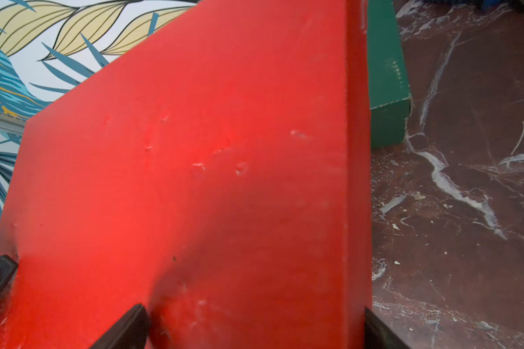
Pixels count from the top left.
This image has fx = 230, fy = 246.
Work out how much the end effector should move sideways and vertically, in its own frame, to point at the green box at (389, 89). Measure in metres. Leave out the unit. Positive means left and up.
(-0.128, 0.068)
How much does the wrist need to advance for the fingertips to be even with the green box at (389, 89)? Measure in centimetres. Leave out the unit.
16.1
